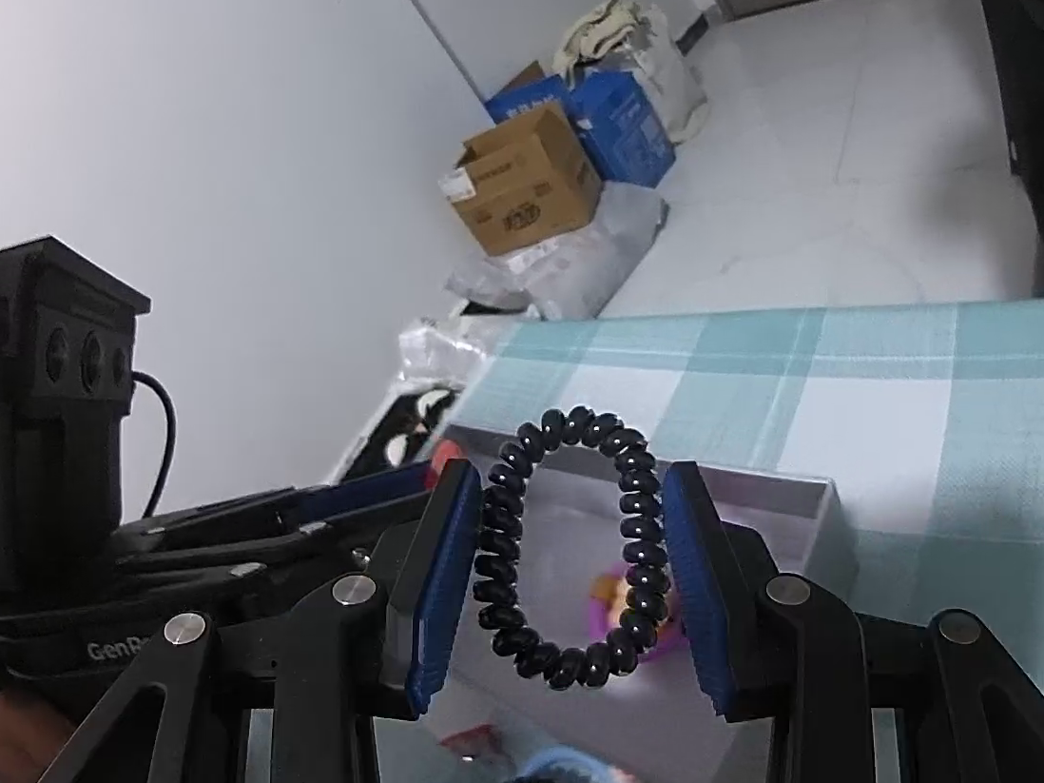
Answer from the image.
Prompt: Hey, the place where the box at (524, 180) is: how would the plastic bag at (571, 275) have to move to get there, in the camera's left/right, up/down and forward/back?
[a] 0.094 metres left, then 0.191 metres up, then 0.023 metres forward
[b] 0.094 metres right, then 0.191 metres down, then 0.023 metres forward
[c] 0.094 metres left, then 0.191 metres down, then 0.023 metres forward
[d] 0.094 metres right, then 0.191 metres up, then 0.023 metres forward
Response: [a] 0.094 metres left, then 0.191 metres up, then 0.023 metres forward

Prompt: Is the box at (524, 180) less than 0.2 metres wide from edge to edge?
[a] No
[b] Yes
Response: [a] No

